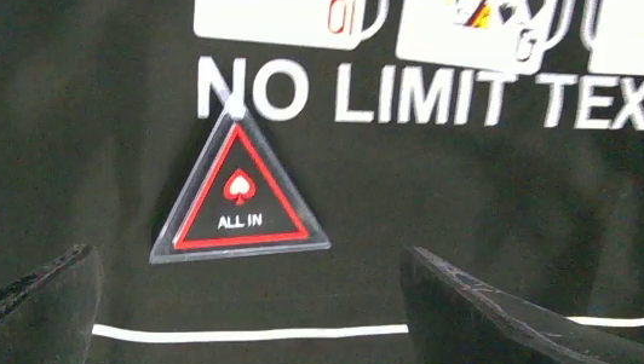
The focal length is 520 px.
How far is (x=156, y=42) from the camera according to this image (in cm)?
18.6

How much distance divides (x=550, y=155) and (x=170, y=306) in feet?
0.578

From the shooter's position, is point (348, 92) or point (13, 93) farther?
point (348, 92)

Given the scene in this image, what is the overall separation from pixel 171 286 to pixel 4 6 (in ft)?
0.399

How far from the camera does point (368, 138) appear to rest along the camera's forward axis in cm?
21.6

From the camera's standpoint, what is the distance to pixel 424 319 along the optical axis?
5.16 inches

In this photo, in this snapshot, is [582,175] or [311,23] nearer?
[311,23]

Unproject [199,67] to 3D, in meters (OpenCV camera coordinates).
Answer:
(-0.046, -0.043, 0.192)

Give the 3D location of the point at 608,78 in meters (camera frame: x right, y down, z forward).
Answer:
(0.120, -0.044, 0.239)

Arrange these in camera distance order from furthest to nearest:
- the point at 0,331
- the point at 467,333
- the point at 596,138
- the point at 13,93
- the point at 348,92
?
the point at 596,138, the point at 348,92, the point at 13,93, the point at 467,333, the point at 0,331

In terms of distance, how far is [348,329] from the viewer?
235 millimetres

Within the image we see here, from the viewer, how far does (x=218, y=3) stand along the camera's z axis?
0.189 meters

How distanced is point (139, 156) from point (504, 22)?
6.07 inches

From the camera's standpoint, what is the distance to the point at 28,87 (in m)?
0.177

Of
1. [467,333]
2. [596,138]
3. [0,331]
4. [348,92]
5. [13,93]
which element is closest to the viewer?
[0,331]

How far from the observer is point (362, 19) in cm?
20.5

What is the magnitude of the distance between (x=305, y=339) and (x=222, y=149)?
3.68 inches

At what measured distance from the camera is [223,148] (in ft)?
0.659

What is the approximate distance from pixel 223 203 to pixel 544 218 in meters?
0.145

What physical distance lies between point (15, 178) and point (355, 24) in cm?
14.2

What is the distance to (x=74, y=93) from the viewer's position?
182mm

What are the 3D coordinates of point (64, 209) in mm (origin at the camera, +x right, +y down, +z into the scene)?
(-100, 11, 190)

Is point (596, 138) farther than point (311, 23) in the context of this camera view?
Yes
